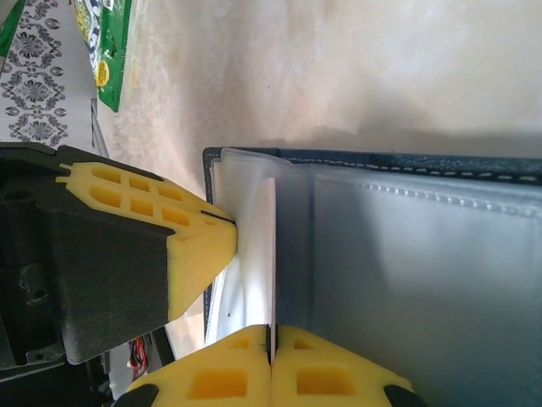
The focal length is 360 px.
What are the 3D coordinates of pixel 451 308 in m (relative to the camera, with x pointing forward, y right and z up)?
(0.071, 0.036, -0.021)

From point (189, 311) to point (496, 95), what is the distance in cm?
20.7

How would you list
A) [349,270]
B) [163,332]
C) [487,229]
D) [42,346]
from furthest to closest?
[163,332] > [42,346] > [349,270] > [487,229]

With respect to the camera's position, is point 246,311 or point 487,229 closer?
point 487,229

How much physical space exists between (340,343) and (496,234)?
0.179 feet

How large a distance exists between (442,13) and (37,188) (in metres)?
0.113

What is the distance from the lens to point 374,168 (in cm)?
8.7

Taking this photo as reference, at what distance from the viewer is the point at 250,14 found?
0.418ft

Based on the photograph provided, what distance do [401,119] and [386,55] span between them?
0.015 metres

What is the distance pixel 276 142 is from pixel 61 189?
0.069 meters

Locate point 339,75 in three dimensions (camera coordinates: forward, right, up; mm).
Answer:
(94, 18, 33)

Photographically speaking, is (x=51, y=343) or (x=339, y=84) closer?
(x=339, y=84)

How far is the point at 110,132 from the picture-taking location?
403 millimetres

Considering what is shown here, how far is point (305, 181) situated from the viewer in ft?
0.349

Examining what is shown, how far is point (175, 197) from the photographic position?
143 millimetres

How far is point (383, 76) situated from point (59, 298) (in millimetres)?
109

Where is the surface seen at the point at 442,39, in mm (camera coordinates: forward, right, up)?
(70, 33, 32)

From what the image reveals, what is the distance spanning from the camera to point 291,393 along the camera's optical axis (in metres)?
0.060

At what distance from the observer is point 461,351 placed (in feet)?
0.229

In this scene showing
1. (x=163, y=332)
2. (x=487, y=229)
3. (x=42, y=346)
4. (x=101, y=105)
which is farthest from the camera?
(x=101, y=105)

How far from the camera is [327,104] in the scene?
99 millimetres

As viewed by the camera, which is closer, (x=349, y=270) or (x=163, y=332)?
(x=349, y=270)

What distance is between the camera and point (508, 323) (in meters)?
0.062
